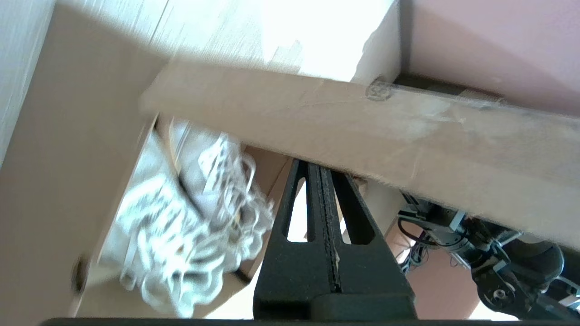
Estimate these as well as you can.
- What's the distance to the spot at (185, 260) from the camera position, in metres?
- 0.317m.
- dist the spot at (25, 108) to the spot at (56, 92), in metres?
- 0.035m.
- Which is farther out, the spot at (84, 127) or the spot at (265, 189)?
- The spot at (265, 189).
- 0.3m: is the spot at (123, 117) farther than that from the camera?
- No.
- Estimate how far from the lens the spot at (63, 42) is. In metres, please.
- 0.198m.
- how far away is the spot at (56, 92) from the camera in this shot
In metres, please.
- 0.199m.
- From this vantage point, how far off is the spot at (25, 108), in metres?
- 0.211m.
